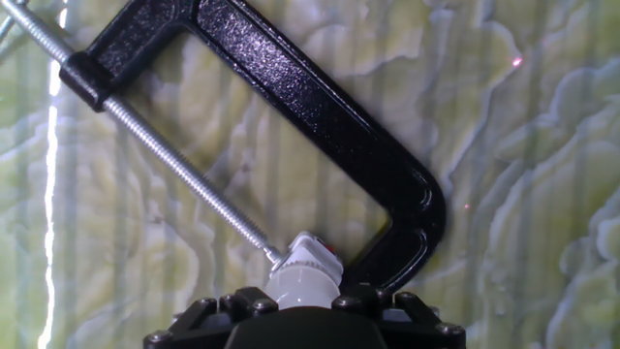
From the viewpoint of this photo, the point at [235, 212] is thirty-two centimetres away.
A straight line from the point at [366, 272] to the point at [173, 174] would be seventeen centimetres long.
The camera sees the point at [173, 174] at a depth of thirty-four centimetres.
The point at [565, 318] is at a depth of thirty-four centimetres.
The direct distance between the point at [235, 212] and the point at [420, 39] works out to nineteen centimetres.
From where the picture was taken, the point at [420, 39] is about thirty-three centimetres away.
The depth of the point at [129, 243] is thirty-four centimetres.
